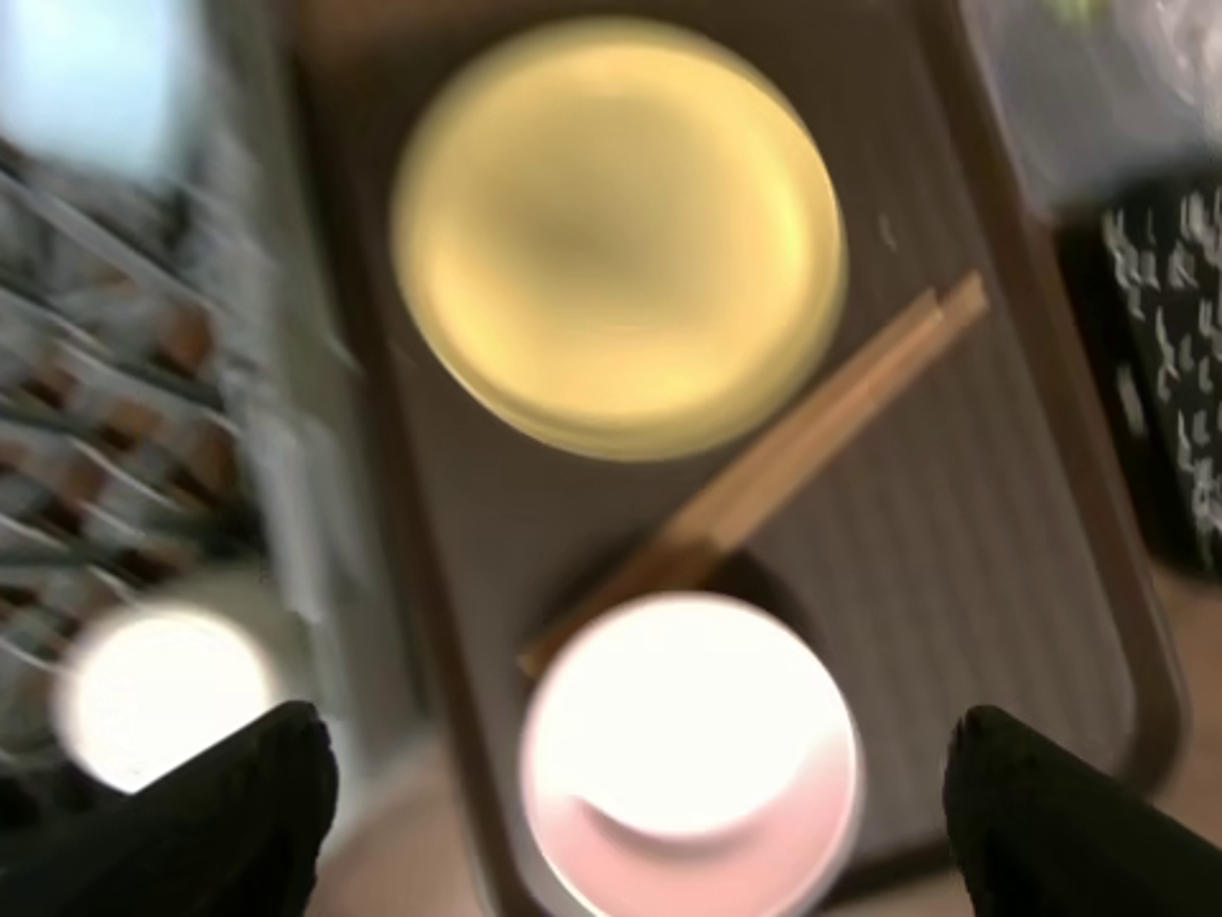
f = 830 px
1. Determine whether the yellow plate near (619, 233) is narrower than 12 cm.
no
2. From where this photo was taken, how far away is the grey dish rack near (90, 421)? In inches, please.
13.0 in
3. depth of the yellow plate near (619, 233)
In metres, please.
0.363 m
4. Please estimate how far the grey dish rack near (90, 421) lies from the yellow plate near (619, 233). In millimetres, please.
231 mm
